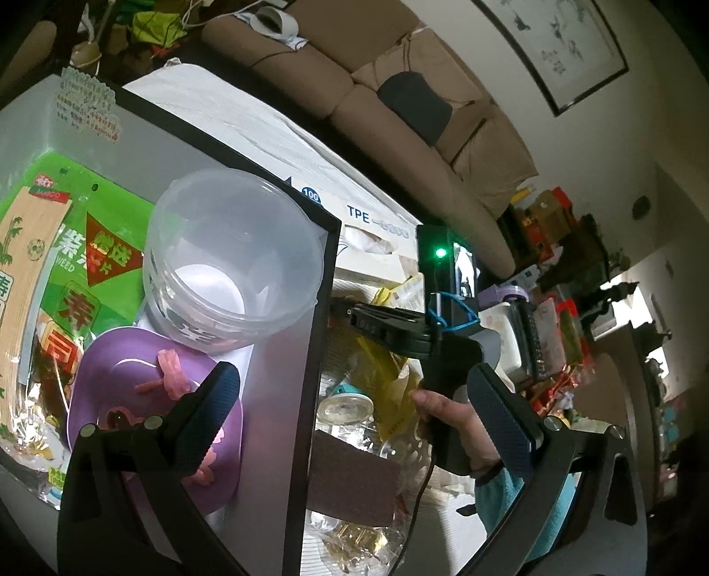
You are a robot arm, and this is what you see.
**How far into the scene is the point at (322, 462), counting from the camera? No need to be exact.**
184 mm

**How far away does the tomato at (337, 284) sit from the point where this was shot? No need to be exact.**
I can't spot any tomato.

